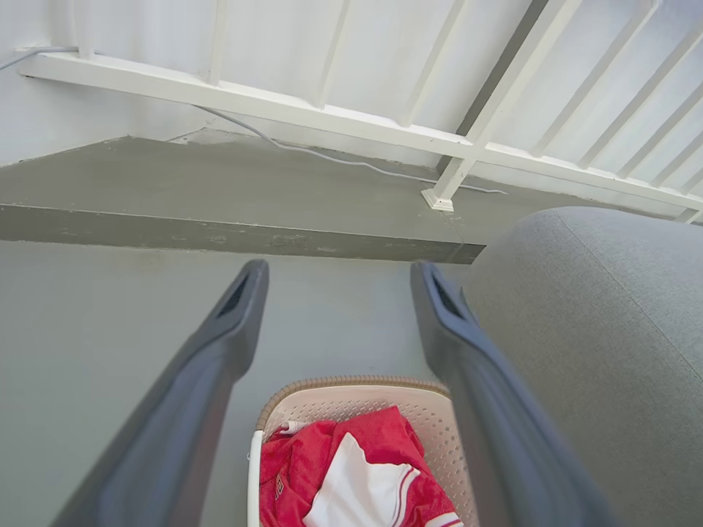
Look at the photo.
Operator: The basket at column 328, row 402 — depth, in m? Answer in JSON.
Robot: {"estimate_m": 0.438}
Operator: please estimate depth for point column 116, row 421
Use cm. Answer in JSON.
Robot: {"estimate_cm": 42.1}
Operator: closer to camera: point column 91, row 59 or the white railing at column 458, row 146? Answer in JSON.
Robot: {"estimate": "point column 91, row 59"}
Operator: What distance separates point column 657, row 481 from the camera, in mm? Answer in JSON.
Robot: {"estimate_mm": 393}
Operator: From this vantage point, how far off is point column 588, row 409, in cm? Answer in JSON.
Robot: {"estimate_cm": 46.0}
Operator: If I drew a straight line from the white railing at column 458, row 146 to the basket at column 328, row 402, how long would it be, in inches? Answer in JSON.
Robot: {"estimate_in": 24.4}
